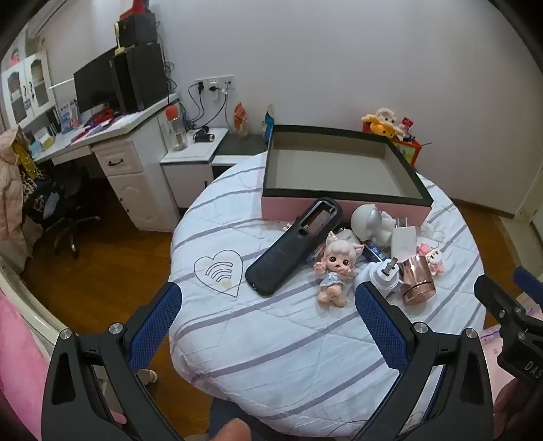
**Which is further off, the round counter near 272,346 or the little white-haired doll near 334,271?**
the little white-haired doll

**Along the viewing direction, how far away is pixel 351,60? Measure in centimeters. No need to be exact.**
~82 centimeters

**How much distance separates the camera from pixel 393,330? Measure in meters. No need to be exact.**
~0.07 meters

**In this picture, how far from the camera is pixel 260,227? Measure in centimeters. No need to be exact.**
~31 centimeters

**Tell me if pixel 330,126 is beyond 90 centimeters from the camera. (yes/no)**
yes

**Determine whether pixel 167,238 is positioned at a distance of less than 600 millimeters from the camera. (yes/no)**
no

